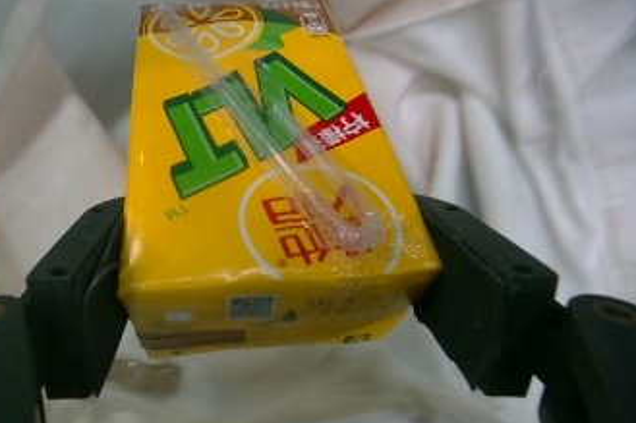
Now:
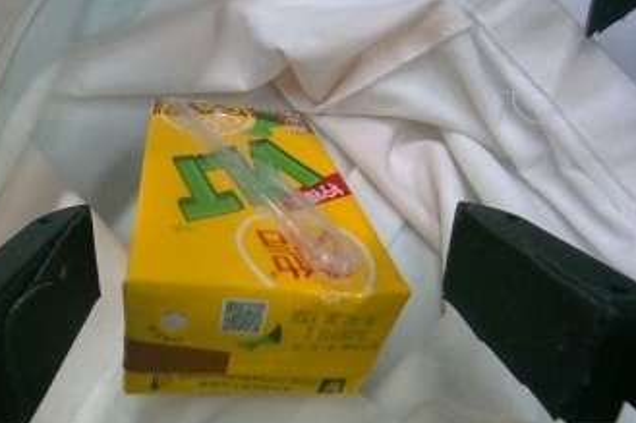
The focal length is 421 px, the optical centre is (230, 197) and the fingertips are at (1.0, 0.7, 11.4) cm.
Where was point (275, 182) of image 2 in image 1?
[285, 122]
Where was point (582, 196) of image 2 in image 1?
[565, 185]
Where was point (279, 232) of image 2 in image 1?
[289, 198]
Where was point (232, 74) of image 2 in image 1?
out of view
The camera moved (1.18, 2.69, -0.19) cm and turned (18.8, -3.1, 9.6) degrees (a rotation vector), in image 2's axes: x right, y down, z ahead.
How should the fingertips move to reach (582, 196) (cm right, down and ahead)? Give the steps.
In image 1: (565, 185)
Lens distortion: small
Without the rotation = (565, 185) rotated by (-18.8, 3.1, -9.6) degrees = (617, 266)
Disparity in y = 266 - 196 = 70 px
Pixels from centre = 266 - 197 = 69 px
Depth = (focal length * move down - pixels from centre * move ahead) / disparity = (421 * 2.69 - 69 * (-0.19)) / 70 = (1132.49 - (-13.11)) / 70 = 1145.6 / 70 = 16.4 cm
Right of the camera: about 13.9 cm
Down from the camera: about -0.1 cm
From the fingertips = (right, down, depth) - fingertips = (13.9, -0.1, 16.4) - (1.0, 0.7, 11.4) = (12.9, -0.8, 5.0) cm
Is that point where the fingertips would close? no
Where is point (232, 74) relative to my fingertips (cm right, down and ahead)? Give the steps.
In image 1: out of view, so can't triangulate
Depth by eye: about 21.1 cm
Right of the camera = (x - centre x) * depth / focal length = (232 - 230) * 21.1 / 421 = 0.1 cm
Down from the camera = (y - centre y) * depth / focal length = (74 - 197) * 21.1 / 421 = -6.2 cm
From the fingertips = (right, down, depth) - fingertips = (0.1, -6.2, 21.1) - (1.0, 0.7, 11.4) = (-0.9, -6.9, 9.7) cm
Is that point where the fingertips would close? no
